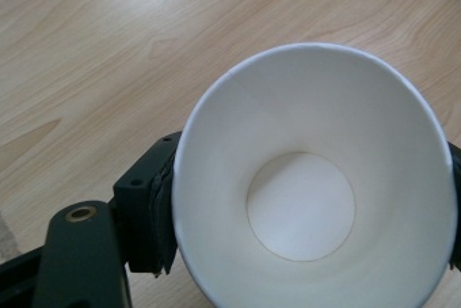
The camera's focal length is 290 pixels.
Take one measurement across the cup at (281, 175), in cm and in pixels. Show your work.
Real size ≈ 7.1 cm
Opposite edges: (175, 175), (450, 175)
Size in pixels = 450 - 175 = 275 px
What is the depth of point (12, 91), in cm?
17.3
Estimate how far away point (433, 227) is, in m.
0.076
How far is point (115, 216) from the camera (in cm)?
6.8
